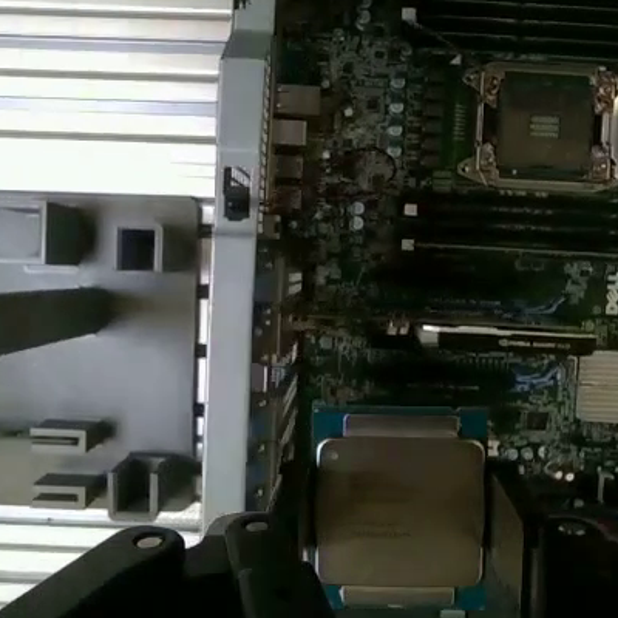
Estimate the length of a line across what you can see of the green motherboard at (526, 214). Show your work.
True span ~ 25.6 cm
Edges: (524, 467), (528, 54)
Span in the image = sqrt((528 - 524)**2 + (467 - 54)**2) = 413 px
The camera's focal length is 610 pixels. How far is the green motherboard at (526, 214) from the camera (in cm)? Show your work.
Depth = focal length * true span / span in the image = 610 * 25.6 / 413 = 37.8 cm
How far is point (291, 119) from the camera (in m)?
0.348
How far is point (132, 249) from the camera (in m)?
0.369
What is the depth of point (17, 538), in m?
0.414
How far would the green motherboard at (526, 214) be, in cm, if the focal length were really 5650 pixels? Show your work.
Depth = focal length * true span / span in the image = 5650 * 25.6 / 413 = 350.2 cm
